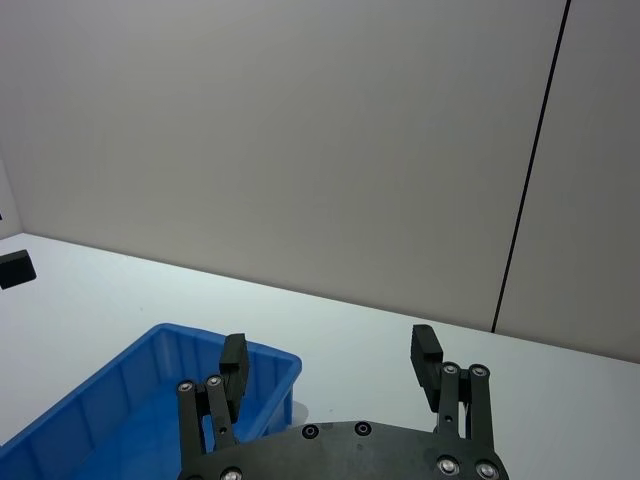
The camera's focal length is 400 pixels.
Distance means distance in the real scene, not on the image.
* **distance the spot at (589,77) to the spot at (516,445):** 39.9 centimetres
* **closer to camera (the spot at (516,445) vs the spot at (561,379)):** the spot at (516,445)
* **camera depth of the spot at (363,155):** 55.2 centimetres
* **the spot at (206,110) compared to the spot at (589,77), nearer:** the spot at (589,77)
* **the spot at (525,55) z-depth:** 44.4 centimetres
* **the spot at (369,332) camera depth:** 56.3 centimetres
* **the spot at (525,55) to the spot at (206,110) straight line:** 44.4 centimetres
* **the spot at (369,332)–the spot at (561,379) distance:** 24.3 centimetres
